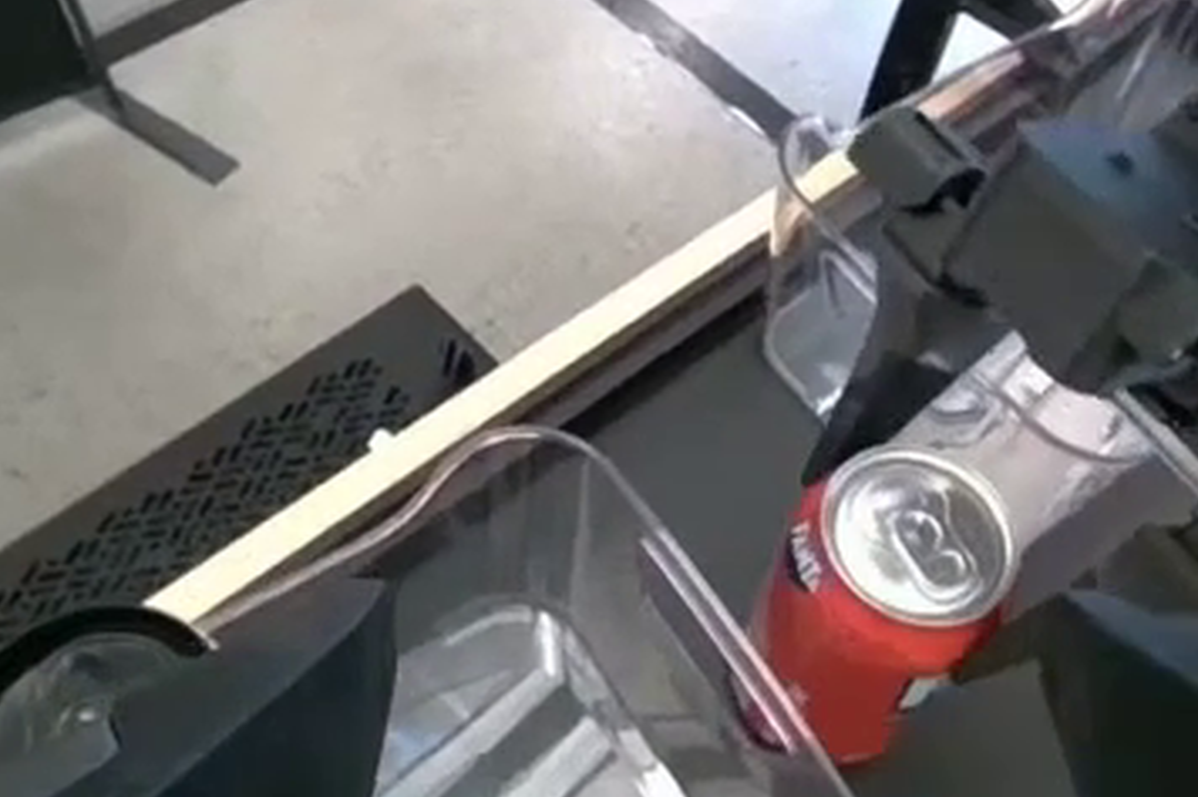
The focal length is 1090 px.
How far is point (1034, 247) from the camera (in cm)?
21.7
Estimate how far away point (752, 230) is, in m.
0.478
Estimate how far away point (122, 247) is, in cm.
149.8
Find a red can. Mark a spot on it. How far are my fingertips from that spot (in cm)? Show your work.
Where the fingertips would meet: pixel (723, 645), depth ≈ 11.0 cm
Red can: pixel (893, 580), depth ≈ 28.9 cm
Forward = object depth − fingertip depth = 28.9 − 11.0 = 17.9 cm
Right of the fingertips ≈ 6.2 cm
Down from the fingertips ≈ 1.4 cm
Total distance = √(forward² + right² + down²) = √(17.9² + 6.2² + 1.4²) = 19.0 cm
